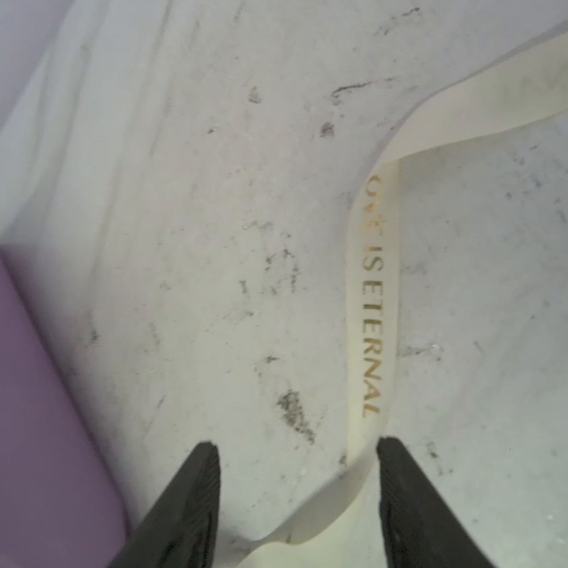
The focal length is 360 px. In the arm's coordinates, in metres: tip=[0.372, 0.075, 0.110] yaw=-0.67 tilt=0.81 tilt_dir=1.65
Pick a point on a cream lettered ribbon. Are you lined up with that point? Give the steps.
Cream lettered ribbon: at (375, 298)
Going straight down, the gripper lands at: (398, 386)
Gap right in the picture ≈ -0.010 m
Gap up in the picture ≈ 0.037 m
Picture right, in the arm's axes = (cos(yaw), sin(yaw)) = (cos(-0.67), sin(-0.67)) = (0.784, -0.621)
Picture up, in the arm's axes = (-sin(yaw), cos(yaw)) = (0.621, 0.784)
Move = gap right * picture right + gap up * picture up = -0.010 * (0.784, -0.621) + 0.037 * (0.621, 0.784) = (0.015, 0.035) m
New position = tip + move = (0.372, 0.075) + (0.015, 0.035) = (0.387, 0.110) m
Length of the move = sqrt(0.015^2 + 0.035^2) = 0.038 m
Lined up (within 0.02 m)? 0.038 >= 0.02, so no
